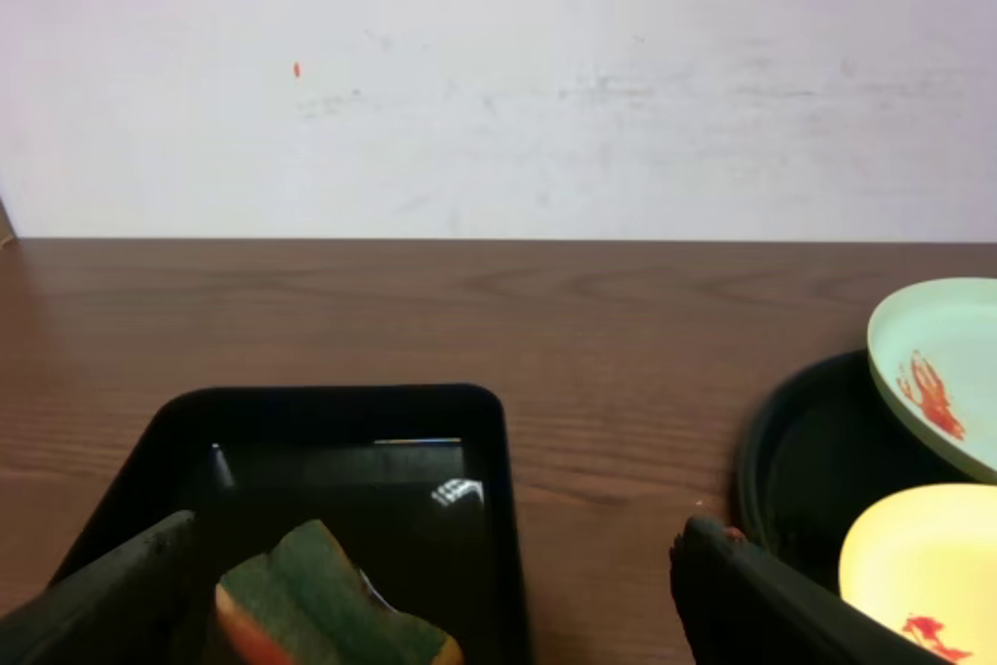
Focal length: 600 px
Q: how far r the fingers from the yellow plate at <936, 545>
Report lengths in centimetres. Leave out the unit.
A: 29.0
